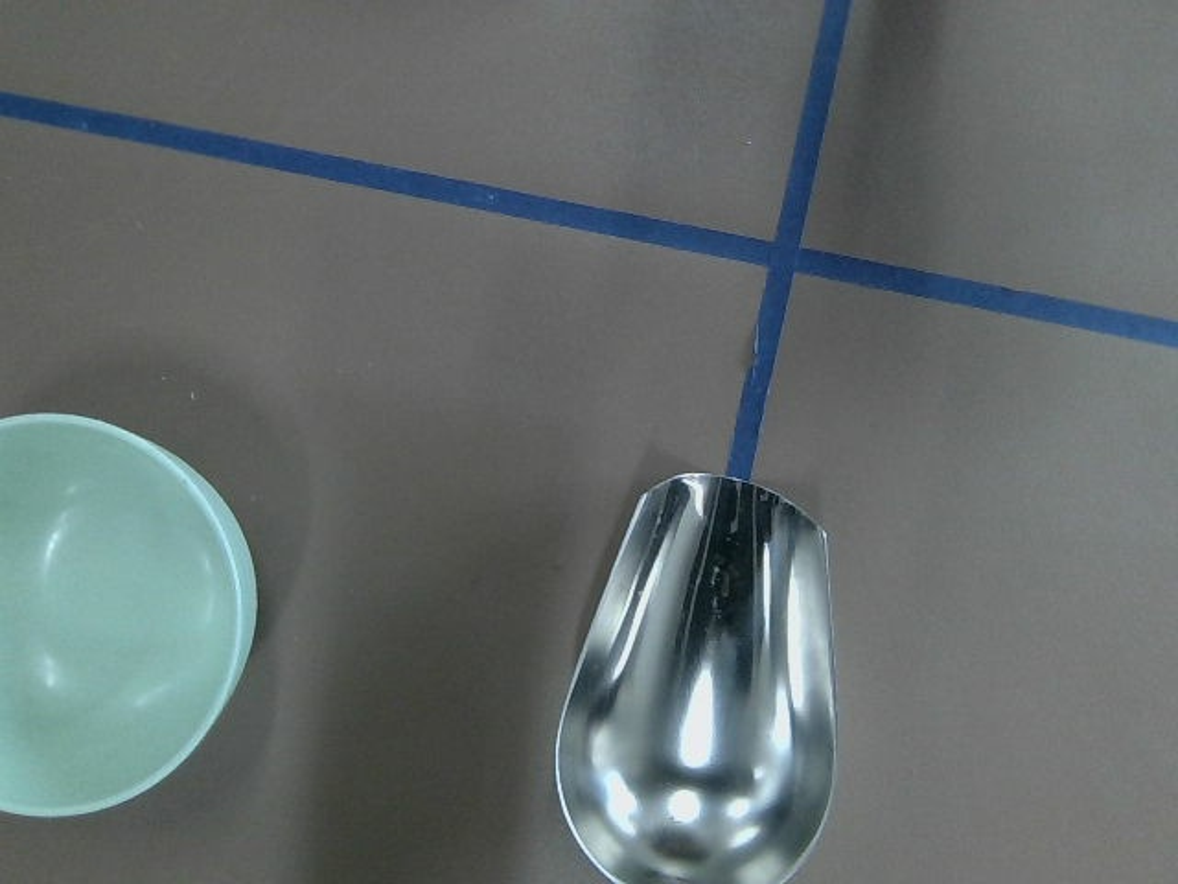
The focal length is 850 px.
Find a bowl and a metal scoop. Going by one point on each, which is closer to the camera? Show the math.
Bowl: at (129, 593), depth ≈ 34.0 cm
Metal scoop: at (696, 722), depth ≈ 30.5 cm
Depths: 30.5 < 34.0
Closer to the camera: metal scoop
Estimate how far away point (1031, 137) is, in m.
0.334
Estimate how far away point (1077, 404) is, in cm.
33.1
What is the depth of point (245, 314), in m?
0.342
